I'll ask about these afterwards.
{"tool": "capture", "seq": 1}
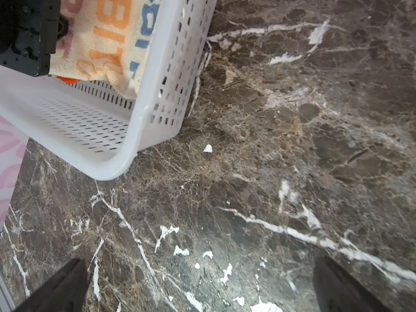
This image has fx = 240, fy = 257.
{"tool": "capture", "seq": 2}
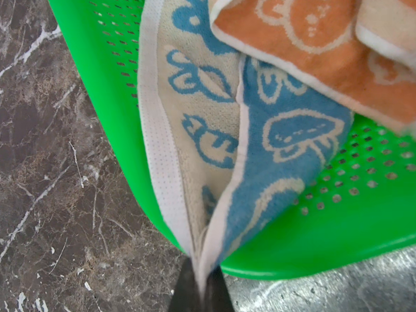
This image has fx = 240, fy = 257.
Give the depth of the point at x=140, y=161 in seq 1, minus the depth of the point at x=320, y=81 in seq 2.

15.0 cm.

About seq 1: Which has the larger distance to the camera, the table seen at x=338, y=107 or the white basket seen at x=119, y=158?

The table.

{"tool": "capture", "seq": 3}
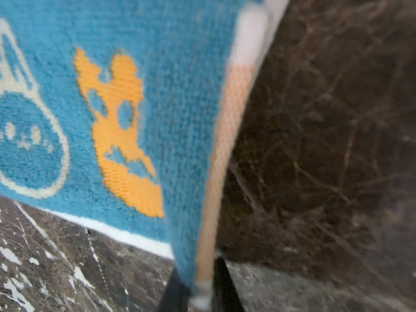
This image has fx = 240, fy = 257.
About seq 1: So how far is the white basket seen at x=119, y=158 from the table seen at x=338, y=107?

17.7 cm.

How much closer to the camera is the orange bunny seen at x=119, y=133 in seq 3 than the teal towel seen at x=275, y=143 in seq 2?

5.3 cm.

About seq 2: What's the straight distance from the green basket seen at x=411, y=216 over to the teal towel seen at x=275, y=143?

6.3 cm.

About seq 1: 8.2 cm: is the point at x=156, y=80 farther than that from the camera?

Yes.

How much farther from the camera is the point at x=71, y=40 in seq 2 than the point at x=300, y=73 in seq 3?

6.5 cm.

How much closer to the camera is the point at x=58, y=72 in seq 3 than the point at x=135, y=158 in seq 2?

5.2 cm.

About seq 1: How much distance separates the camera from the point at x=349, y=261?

19.3 cm.

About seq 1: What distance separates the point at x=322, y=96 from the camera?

20.1 cm.

